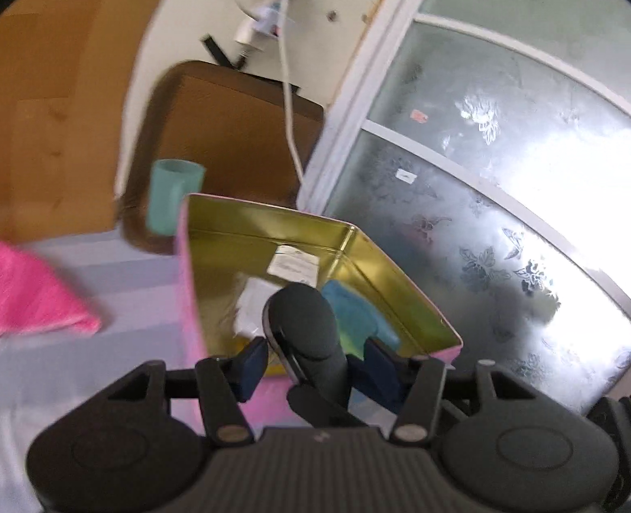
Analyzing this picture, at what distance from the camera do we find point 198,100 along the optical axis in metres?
0.37

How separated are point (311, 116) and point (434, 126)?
231 millimetres

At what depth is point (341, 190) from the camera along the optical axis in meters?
0.61

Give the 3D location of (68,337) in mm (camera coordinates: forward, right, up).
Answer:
(197, -225, -69)

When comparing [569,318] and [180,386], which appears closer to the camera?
[180,386]

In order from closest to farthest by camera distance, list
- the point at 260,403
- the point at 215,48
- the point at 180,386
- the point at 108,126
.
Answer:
1. the point at 180,386
2. the point at 260,403
3. the point at 108,126
4. the point at 215,48

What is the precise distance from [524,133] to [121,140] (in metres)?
0.60

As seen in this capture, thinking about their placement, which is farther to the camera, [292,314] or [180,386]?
[292,314]

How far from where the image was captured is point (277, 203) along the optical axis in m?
0.62

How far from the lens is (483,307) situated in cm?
43.7

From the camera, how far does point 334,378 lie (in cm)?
15.0

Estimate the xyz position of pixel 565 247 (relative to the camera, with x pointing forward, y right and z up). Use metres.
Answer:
(0.336, 0.374, 0.020)

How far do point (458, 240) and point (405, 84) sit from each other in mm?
310

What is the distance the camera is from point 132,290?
28.6cm

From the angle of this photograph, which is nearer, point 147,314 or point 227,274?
point 147,314

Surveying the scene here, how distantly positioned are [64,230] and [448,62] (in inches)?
27.19

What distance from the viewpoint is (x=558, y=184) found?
0.34 m

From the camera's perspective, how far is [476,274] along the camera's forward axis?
0.44 meters

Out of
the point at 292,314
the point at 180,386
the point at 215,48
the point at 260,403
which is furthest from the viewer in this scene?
the point at 215,48

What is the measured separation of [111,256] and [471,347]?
1.854 feet

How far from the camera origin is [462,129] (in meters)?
0.43

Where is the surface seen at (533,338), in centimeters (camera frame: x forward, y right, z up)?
(37.9, 35.1, -12.7)

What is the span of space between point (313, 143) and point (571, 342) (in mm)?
607
